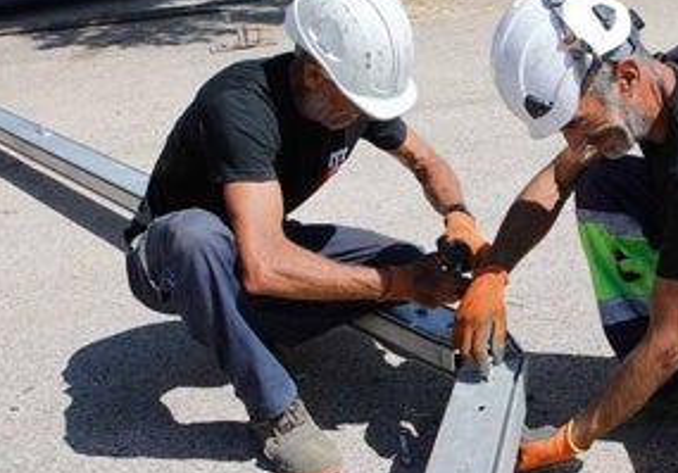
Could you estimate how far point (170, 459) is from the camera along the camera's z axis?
3384mm

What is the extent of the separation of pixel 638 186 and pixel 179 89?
17.2ft

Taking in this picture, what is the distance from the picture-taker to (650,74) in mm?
2593

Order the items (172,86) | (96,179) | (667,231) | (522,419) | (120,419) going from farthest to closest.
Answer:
(172,86) > (96,179) > (120,419) > (522,419) > (667,231)

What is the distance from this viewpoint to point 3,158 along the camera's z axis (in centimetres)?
668

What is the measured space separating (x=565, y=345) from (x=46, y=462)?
1605mm

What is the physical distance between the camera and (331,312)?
3391 mm

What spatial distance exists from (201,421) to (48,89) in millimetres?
5235

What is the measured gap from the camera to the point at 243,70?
323 centimetres

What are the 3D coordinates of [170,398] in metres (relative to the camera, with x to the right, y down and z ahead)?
(-0.51, 0.50, 3.74)

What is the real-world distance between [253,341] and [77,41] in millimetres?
7341

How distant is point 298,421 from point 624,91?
1.26m

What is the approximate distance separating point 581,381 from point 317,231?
0.94 metres

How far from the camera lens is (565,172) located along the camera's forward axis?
316 centimetres

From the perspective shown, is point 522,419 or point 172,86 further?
point 172,86

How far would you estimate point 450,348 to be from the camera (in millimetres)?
3229

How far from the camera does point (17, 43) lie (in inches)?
400

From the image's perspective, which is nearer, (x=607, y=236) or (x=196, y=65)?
(x=607, y=236)

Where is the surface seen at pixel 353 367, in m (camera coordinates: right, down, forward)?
(0.05, 0.42, 3.82)

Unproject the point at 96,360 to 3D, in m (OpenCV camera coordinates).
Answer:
(-0.80, 0.41, 4.07)

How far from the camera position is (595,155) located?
116 inches

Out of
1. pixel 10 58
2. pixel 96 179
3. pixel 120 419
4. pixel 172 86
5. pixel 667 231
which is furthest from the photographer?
pixel 10 58

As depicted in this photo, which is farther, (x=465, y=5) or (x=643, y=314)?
(x=465, y=5)
